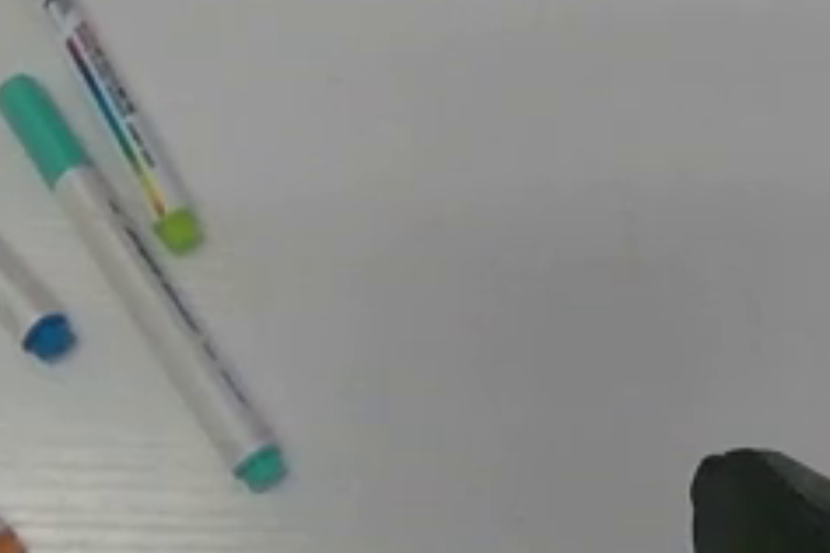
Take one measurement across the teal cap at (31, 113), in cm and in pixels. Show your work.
Physical size ≈ 2.9 cm
Edges: (9, 78), (67, 170)
Apparent size = √((67 - 9)² + (170 - 78)²) = 109 px
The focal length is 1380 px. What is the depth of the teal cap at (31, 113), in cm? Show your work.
Distance from the camera = focal length × physical size / apparent size = 1380 × 2.9 / 109 = 36.7 cm
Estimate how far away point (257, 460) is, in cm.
33.3
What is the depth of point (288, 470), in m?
0.34
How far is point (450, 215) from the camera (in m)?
0.36
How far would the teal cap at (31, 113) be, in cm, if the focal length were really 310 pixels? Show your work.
Distance from the camera = focal length × physical size / apparent size = 310 × 2.9 / 109 = 8.2 cm
